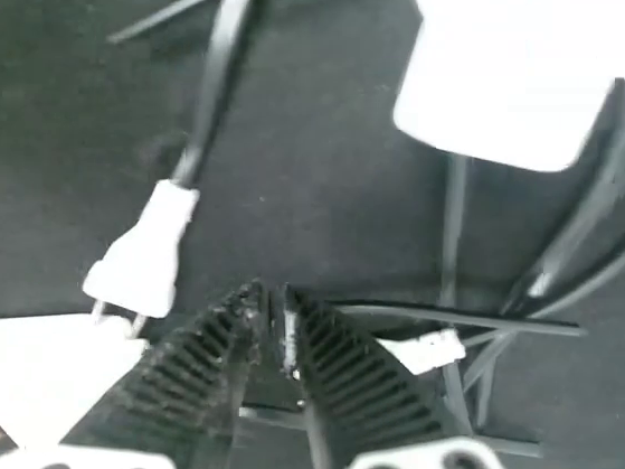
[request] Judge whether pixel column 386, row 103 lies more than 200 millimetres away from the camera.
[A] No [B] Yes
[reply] [A]
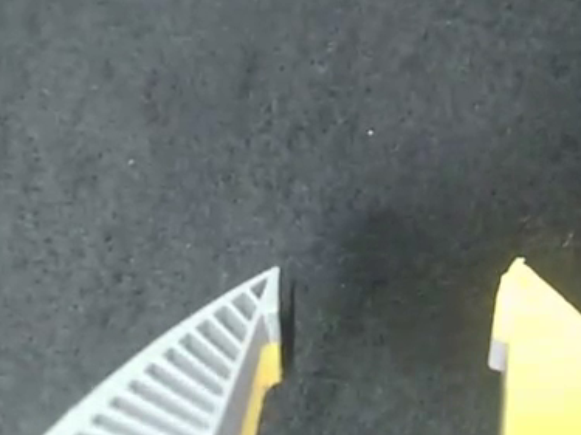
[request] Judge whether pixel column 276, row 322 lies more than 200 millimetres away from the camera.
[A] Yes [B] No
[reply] [B]
